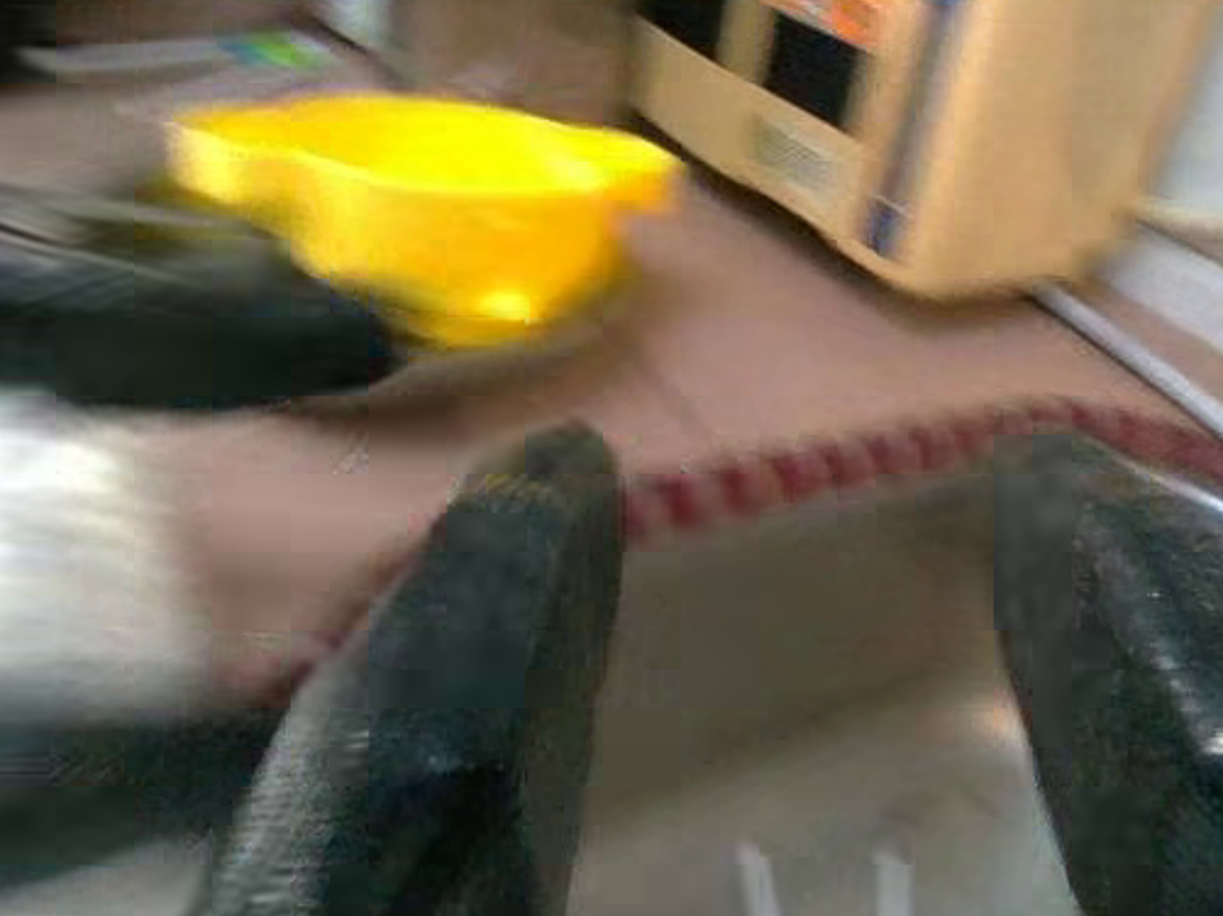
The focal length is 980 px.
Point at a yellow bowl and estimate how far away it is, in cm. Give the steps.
Pixel: (469, 213)
Edge pixels: (172, 169), (620, 256)
Apparent span = sqrt((620 - 172)**2 + (256 - 169)**2) = 456 px
True span ~ 13.1 cm
Depth = focal length * true span / apparent span = 980 * 13.1 / 456 = 28.2 cm
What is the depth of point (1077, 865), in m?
0.073
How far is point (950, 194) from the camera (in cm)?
35.6
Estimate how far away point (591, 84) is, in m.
0.479
